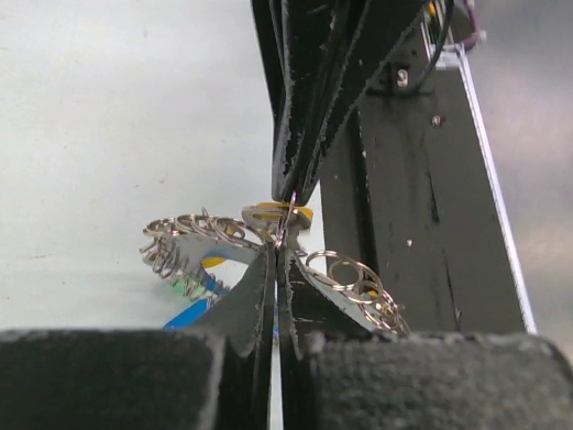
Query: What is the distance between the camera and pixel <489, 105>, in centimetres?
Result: 44.1 centimetres
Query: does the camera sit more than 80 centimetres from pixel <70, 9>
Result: No
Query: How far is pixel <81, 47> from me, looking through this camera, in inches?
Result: 15.9 inches
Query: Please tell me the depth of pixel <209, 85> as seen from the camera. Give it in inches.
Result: 16.0 inches
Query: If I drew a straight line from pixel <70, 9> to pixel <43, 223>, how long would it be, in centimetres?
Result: 22.8 centimetres
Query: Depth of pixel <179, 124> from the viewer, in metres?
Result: 0.386 metres
